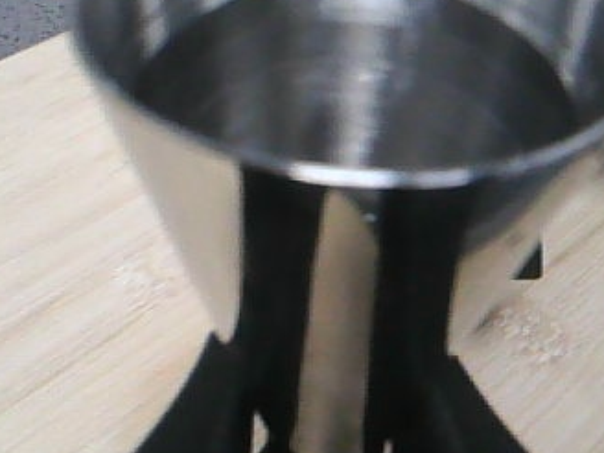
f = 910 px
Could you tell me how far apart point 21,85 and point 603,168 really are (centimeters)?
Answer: Best guess: 18.6 cm.
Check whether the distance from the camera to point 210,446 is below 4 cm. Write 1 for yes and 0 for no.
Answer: 0
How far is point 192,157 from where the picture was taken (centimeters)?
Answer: I'd estimate 6.7 cm.
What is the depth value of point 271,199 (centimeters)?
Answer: Looks like 6.6 cm.
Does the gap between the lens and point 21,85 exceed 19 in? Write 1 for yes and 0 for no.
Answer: 0
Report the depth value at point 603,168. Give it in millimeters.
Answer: Approximately 276 mm.
